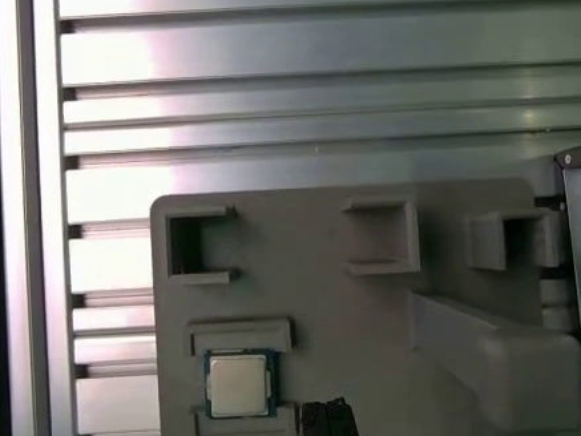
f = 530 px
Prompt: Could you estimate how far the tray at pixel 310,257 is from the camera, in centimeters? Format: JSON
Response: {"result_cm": 29.6}

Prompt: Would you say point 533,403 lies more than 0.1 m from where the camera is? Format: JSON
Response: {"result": true}

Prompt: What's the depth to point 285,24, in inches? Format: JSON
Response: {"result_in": 12.1}

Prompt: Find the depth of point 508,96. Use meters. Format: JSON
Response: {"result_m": 0.307}

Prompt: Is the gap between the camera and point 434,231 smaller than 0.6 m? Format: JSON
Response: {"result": true}

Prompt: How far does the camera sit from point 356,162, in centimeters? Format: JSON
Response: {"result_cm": 30.4}

